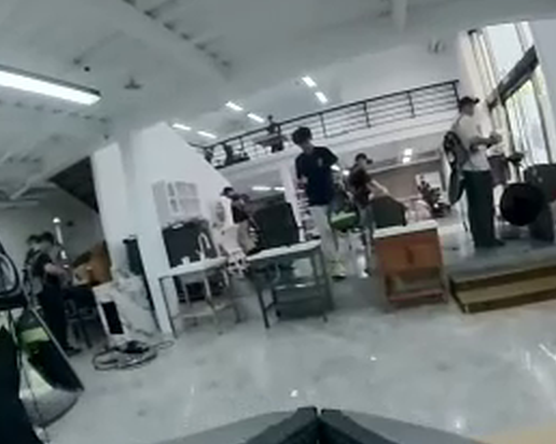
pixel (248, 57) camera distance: 347 cm
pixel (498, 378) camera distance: 143 cm
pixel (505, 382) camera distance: 137 cm
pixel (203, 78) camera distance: 365 cm
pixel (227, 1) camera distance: 244 cm
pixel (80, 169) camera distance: 493 cm
